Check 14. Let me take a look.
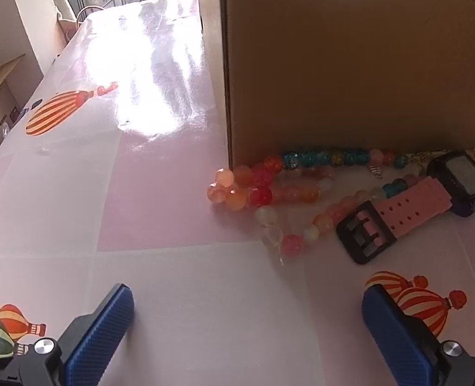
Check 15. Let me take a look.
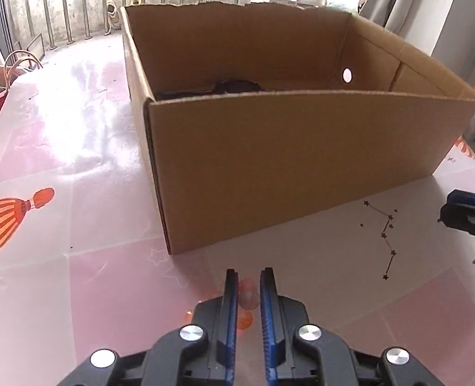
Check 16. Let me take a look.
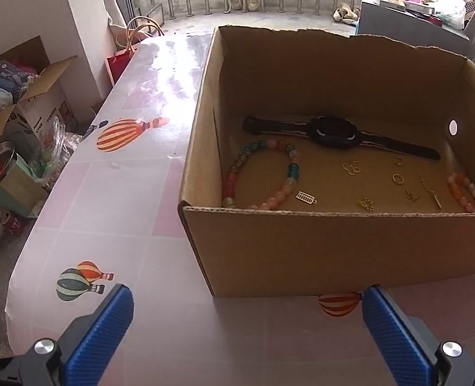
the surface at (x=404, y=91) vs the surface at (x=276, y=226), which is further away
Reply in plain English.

In terms of distance to the camera, between the surface at (x=404, y=91) and the surface at (x=276, y=226) the larger belongs to the surface at (x=404, y=91).

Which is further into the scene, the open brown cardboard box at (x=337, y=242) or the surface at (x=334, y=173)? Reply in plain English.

Out of the open brown cardboard box at (x=337, y=242) and the surface at (x=334, y=173), the one further from the camera is the surface at (x=334, y=173).

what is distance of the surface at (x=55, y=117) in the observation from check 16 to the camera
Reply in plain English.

The estimated depth of the surface at (x=55, y=117) in the observation from check 16 from the camera is 32.9 in.

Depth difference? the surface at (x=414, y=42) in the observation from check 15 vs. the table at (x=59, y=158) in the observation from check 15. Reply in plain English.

The extra depth of the surface at (x=414, y=42) in the observation from check 15 over the table at (x=59, y=158) in the observation from check 15 is 36.8 in.

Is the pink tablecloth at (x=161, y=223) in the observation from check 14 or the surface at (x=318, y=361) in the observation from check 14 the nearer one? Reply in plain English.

Of the pink tablecloth at (x=161, y=223) in the observation from check 14 and the surface at (x=318, y=361) in the observation from check 14, the one in front from the camera's view is the surface at (x=318, y=361) in the observation from check 14.

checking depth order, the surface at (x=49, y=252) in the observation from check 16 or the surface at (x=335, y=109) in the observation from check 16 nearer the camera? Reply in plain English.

When the surface at (x=49, y=252) in the observation from check 16 and the surface at (x=335, y=109) in the observation from check 16 are compared by distance to the camera, the closer is the surface at (x=49, y=252) in the observation from check 16.

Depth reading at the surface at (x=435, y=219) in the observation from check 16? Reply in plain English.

The camera is separated from the surface at (x=435, y=219) in the observation from check 16 by 4.2 in.

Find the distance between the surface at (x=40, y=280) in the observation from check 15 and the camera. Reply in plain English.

The camera's distance to the surface at (x=40, y=280) in the observation from check 15 comes out to 6.1 in.

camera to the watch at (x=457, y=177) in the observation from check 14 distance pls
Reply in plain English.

The distance from the camera to the watch at (x=457, y=177) in the observation from check 14 is 5.2 in.

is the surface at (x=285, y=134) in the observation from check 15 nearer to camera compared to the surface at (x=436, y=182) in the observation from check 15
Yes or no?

yes

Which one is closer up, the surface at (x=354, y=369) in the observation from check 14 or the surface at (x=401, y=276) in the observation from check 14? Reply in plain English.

Of the surface at (x=354, y=369) in the observation from check 14 and the surface at (x=401, y=276) in the observation from check 14, nearest the camera position is the surface at (x=354, y=369) in the observation from check 14.

